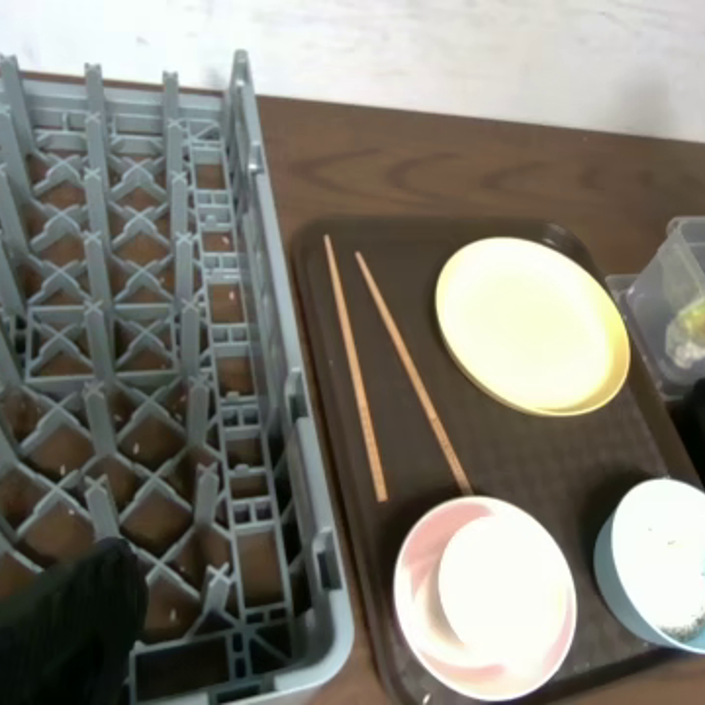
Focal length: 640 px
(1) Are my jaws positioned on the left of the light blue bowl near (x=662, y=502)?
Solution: yes
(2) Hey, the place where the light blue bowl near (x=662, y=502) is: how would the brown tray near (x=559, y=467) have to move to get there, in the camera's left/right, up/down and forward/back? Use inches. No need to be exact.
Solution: right by 3, down by 1, back by 1
